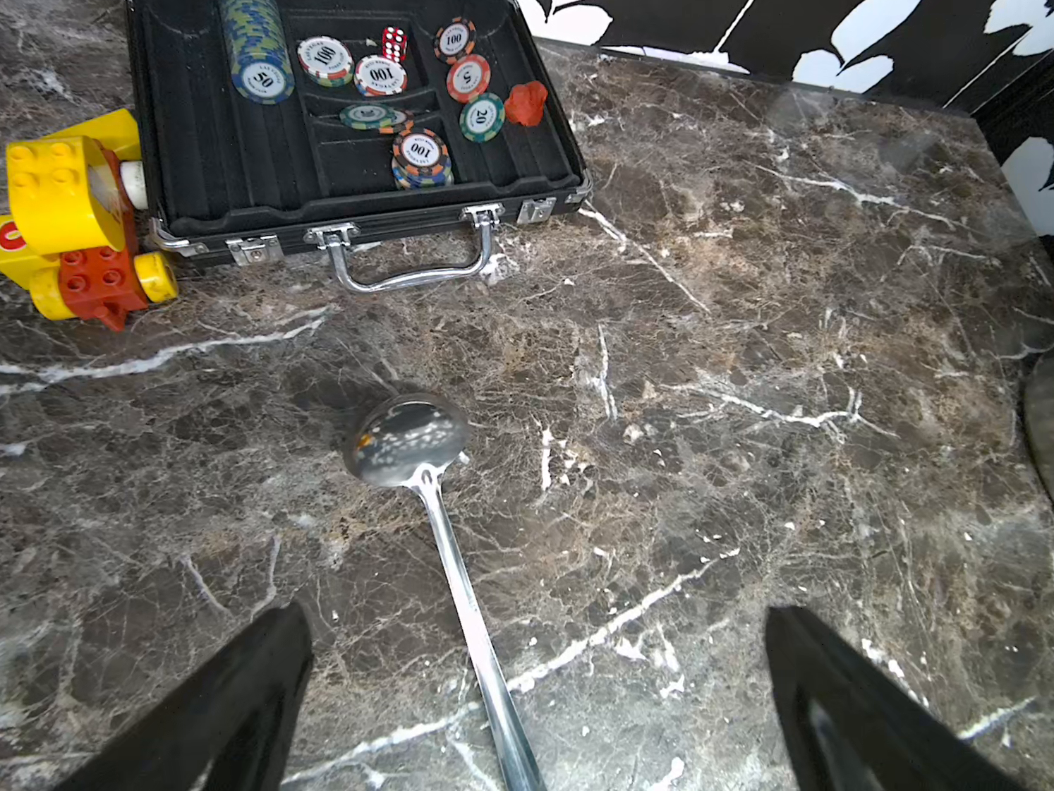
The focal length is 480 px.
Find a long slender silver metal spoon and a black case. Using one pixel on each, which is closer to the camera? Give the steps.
Long slender silver metal spoon: pixel (408, 445), depth ≈ 26.2 cm
Black case: pixel (267, 180), depth ≈ 32.1 cm
Compare the depths: 26.2 < 32.1
Closer to the camera: long slender silver metal spoon
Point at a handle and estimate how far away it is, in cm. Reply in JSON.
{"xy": [511, 730], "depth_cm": 26.0}
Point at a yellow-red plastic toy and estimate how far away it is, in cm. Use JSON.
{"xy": [64, 242], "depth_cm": 24.2}
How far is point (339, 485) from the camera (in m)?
0.286
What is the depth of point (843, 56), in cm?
57.7
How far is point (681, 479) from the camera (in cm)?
34.6
